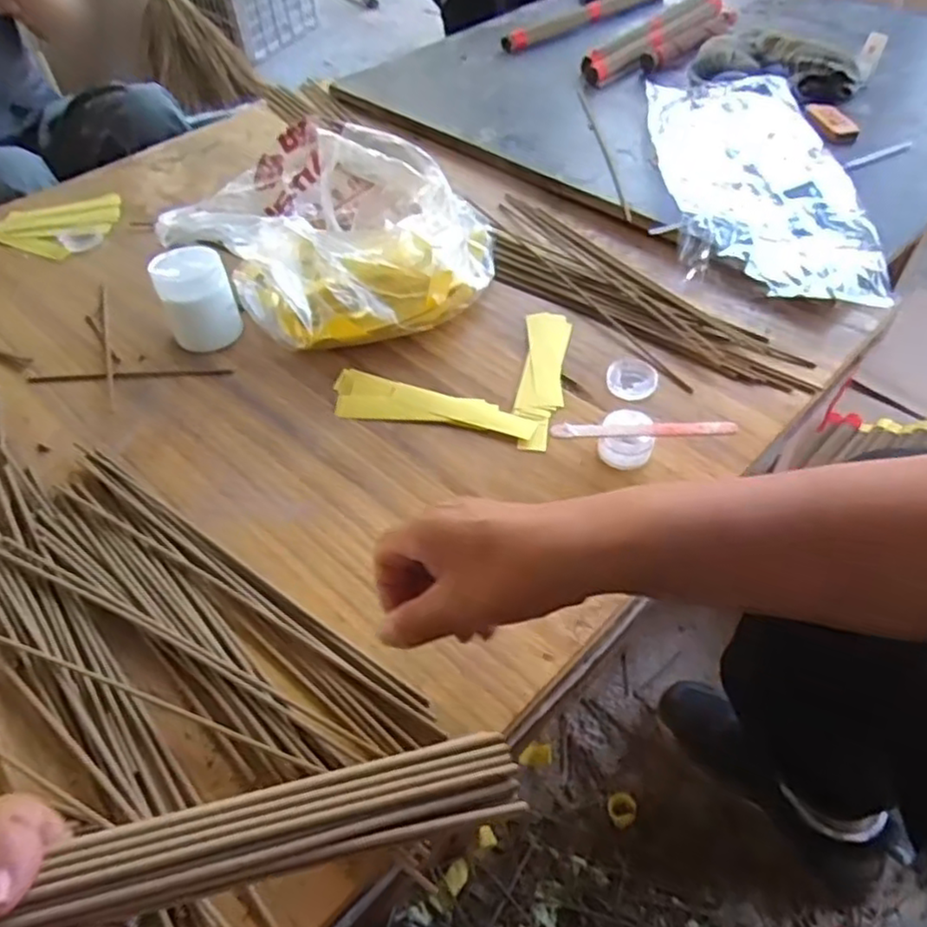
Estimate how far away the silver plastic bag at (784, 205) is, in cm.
67.2
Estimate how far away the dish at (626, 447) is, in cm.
47.2
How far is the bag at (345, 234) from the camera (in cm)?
59.7
